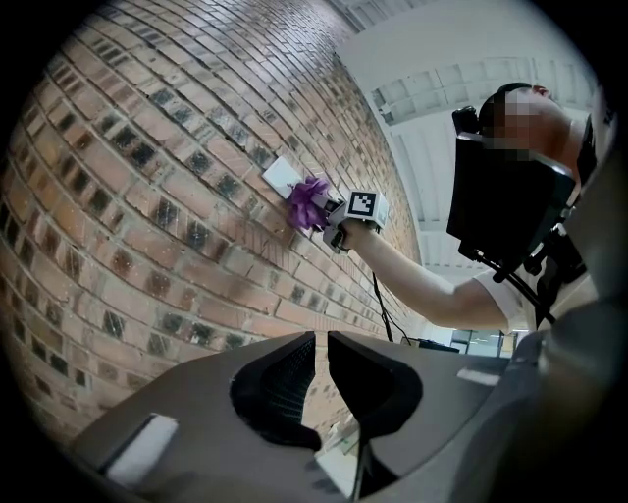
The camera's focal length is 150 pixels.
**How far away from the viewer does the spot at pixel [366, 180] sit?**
27.4 inches.

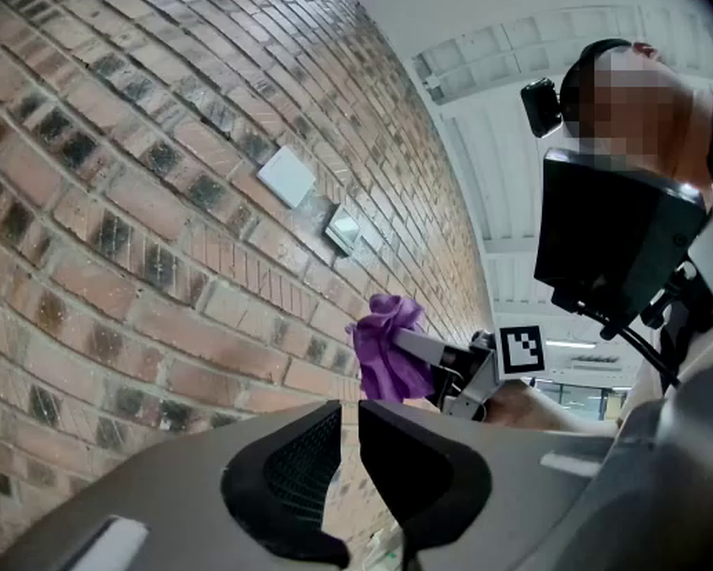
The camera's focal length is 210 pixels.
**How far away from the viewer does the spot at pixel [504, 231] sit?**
70.1 inches.

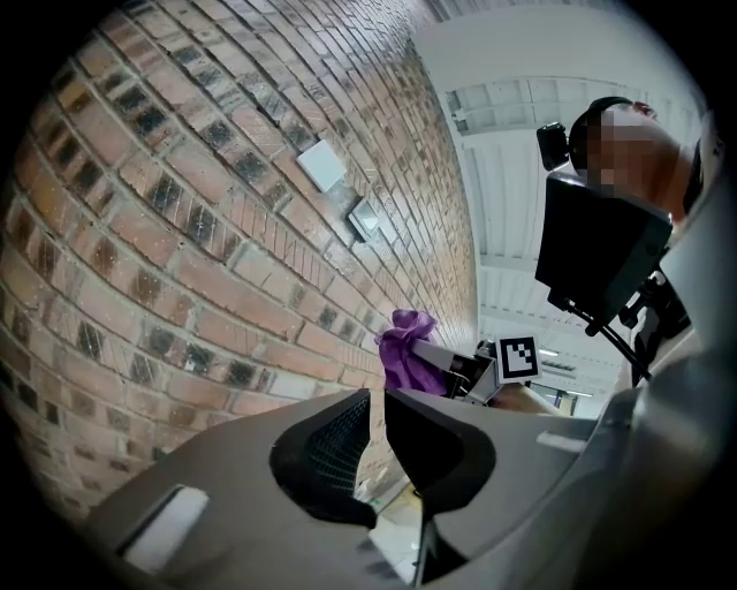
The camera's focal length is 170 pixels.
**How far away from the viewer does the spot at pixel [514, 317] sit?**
94.8 inches.

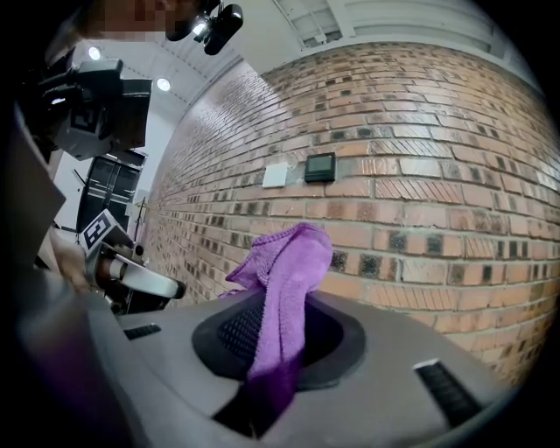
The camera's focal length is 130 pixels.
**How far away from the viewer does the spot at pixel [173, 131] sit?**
134.5 inches.

